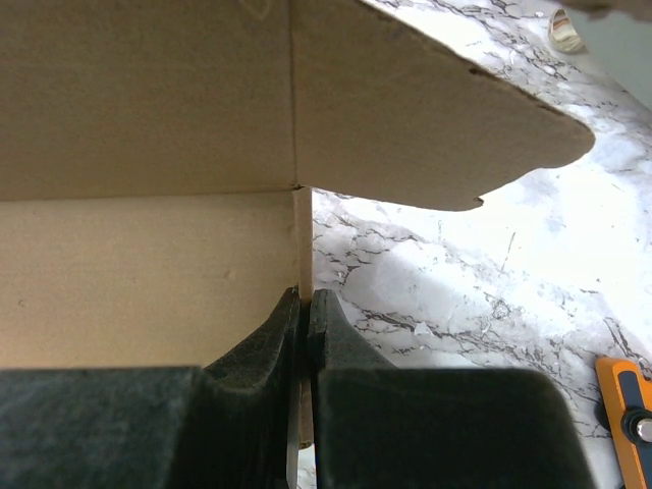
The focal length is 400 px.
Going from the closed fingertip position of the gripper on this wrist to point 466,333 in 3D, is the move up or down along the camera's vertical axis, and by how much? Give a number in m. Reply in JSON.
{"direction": "down", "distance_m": 0.029}

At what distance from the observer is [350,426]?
31 millimetres

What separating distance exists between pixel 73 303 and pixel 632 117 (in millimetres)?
296

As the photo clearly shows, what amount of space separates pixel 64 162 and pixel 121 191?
0.036 meters

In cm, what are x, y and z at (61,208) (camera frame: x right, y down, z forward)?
(-11.8, -1.7, 17.5)

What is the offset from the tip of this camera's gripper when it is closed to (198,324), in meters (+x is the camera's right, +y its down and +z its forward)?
(-0.052, 0.017, 0.033)

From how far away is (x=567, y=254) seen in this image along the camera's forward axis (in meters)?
0.212

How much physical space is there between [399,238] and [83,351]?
0.562 feet

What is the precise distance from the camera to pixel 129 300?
18.0 centimetres

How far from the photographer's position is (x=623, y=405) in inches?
7.05

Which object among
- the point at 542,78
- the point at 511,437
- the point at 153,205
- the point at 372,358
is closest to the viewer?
the point at 511,437

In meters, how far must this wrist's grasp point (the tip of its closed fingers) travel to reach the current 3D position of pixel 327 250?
0.097

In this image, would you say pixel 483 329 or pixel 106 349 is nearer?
pixel 106 349

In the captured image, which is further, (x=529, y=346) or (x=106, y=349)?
(x=529, y=346)

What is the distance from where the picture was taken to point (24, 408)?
0.032m

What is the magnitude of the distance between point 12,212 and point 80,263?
0.037 meters

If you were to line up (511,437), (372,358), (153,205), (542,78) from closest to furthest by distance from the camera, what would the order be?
(511,437) → (372,358) → (153,205) → (542,78)

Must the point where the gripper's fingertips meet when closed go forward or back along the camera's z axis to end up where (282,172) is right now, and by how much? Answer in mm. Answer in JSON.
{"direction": "back", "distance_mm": 24}

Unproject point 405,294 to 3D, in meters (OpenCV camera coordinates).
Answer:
(0.045, 0.028, 0.229)

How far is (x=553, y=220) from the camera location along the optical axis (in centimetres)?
21.5

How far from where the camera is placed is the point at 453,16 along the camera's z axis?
24.5 cm

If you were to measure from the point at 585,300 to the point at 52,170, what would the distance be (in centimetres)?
24.4

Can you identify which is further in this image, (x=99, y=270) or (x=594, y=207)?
(x=594, y=207)

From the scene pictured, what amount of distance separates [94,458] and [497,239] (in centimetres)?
22.3

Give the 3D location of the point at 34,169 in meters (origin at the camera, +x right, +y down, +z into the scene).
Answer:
(-0.098, -0.026, 0.133)

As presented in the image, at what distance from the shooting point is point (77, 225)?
0.176 metres

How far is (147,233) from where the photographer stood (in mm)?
177
